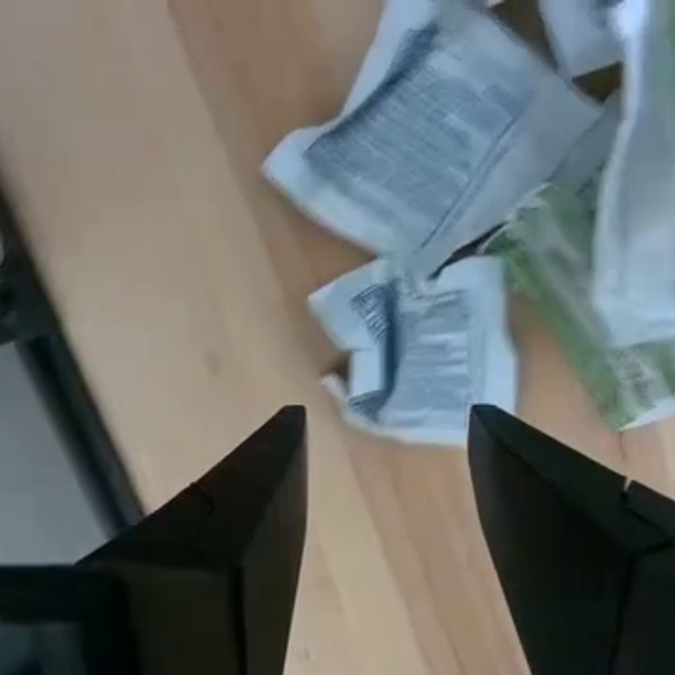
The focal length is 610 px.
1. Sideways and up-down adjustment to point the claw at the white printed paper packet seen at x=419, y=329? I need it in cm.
0.6cm to the right; 1.1cm up
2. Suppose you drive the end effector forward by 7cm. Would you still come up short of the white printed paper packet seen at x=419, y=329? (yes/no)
no
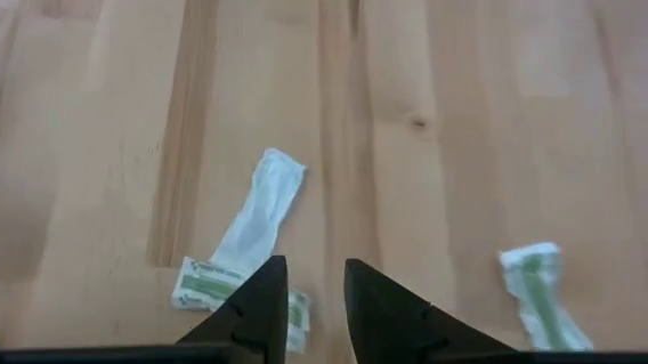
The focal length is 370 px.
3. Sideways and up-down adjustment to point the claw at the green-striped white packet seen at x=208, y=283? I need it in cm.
4.3cm to the left; 2.6cm down
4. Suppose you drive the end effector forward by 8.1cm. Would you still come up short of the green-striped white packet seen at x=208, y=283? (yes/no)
no
